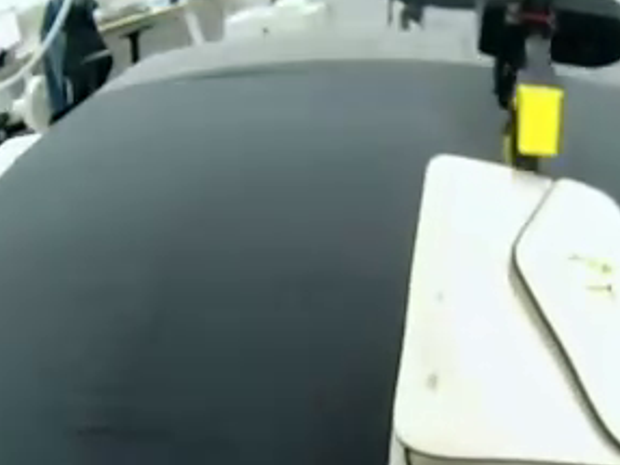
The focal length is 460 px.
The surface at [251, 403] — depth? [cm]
22.6
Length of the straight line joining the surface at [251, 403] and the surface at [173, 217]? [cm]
20.6
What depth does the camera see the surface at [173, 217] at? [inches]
15.1
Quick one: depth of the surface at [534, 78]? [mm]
251
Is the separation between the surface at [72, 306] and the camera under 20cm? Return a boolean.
False
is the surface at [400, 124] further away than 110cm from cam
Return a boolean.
False
